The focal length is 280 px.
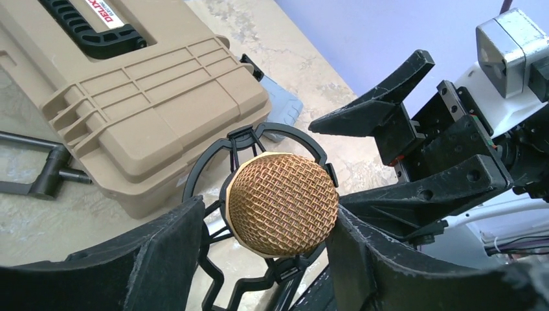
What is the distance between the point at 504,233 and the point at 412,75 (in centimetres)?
74.4

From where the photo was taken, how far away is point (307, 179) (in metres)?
0.11

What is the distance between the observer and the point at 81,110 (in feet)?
0.88

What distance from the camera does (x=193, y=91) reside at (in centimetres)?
32.5

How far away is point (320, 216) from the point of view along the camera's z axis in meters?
0.11

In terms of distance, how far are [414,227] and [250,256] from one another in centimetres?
32.5

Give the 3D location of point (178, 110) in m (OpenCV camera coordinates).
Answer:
(-0.111, -0.052, 0.306)

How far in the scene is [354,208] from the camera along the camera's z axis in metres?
0.23

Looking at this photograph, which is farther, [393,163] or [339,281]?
[393,163]

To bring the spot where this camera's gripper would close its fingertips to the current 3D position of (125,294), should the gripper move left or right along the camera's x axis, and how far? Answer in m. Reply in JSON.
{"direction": "left", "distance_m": 0.030}

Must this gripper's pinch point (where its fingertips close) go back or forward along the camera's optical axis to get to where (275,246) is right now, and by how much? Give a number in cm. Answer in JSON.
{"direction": "back", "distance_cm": 4.3}

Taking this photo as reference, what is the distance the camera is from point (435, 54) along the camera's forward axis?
65.8cm

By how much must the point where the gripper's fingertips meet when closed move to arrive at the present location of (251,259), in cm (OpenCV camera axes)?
(-4.0, 15.2, 33.5)

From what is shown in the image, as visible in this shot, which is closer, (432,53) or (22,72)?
(22,72)

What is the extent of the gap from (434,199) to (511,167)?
4.10 inches

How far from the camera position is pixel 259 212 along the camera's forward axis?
107mm

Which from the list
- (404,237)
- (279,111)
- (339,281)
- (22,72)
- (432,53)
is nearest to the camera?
(339,281)

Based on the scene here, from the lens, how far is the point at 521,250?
0.70 m

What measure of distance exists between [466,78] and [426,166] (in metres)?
0.08

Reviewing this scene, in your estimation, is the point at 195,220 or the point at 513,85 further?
the point at 513,85

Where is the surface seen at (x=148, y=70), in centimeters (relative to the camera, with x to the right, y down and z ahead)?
(-14.7, -9.8, 31.1)

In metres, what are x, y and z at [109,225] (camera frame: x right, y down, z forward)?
(-0.256, 0.102, 0.417)

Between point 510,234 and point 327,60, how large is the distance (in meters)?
0.69

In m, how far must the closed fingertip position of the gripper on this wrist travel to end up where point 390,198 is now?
0.11

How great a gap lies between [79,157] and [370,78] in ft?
2.41

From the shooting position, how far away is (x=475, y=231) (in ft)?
2.50

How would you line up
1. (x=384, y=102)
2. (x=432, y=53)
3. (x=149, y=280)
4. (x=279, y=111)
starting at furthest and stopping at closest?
1. (x=432, y=53)
2. (x=279, y=111)
3. (x=384, y=102)
4. (x=149, y=280)
